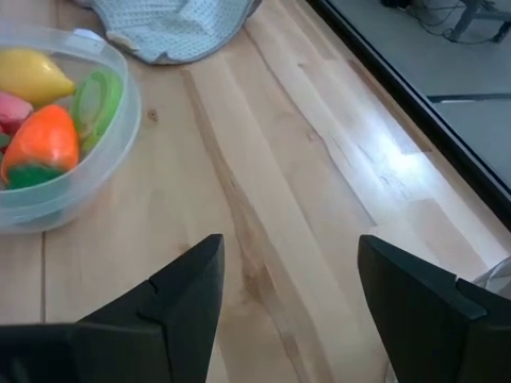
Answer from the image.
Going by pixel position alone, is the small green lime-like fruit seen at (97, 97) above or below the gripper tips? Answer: Above.
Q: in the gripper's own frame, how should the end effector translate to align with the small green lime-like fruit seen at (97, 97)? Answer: Left by 5.4 inches; up by 1.2 inches.
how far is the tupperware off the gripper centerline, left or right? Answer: Left by 5.1 inches.
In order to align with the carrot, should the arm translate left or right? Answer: Left.
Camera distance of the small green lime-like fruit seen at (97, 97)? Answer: Approx. 10.1 inches.
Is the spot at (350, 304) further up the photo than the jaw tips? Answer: No.
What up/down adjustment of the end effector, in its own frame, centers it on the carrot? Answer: Up by 0.4 inches.
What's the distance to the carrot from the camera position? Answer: Approx. 8.1 inches.
